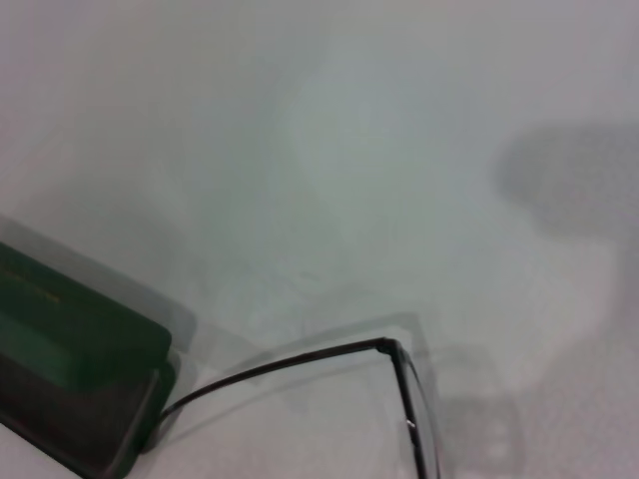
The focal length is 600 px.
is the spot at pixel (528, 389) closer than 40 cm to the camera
Yes.
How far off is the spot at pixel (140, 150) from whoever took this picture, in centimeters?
37.4 cm.
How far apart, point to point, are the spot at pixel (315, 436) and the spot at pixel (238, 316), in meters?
0.075 m.
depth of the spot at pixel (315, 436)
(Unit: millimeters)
298 mm.
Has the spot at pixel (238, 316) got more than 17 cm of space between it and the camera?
Yes.
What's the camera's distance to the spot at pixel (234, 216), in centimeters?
34.4 cm.
